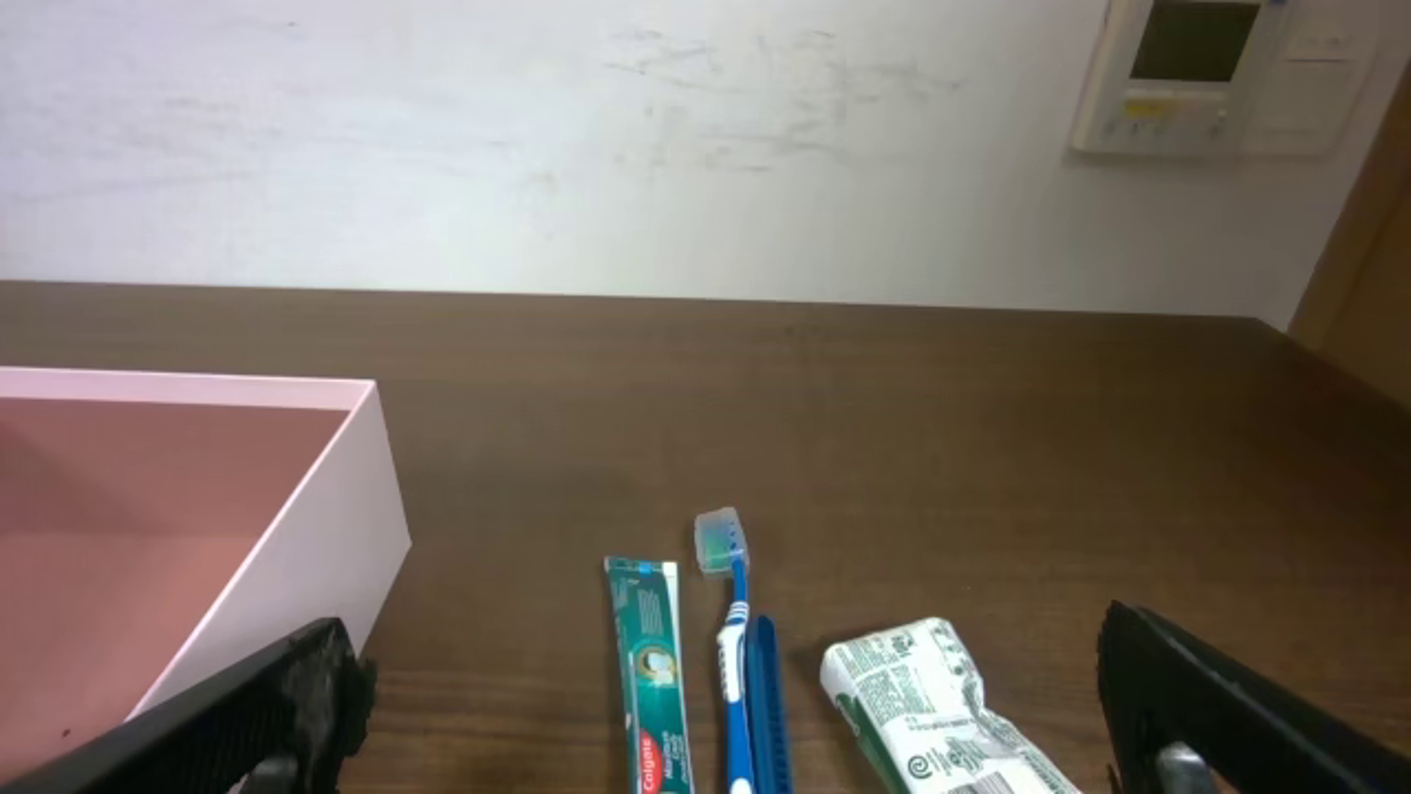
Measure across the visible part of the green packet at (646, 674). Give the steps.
True span ≈ 2.2 cm
Opposite edges: (622, 677), (679, 672)
Apparent span = √((679 - 622)² + (677 - 672)²) = 57 px
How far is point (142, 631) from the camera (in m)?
0.294
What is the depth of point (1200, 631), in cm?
32.4
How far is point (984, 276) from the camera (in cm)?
62.8
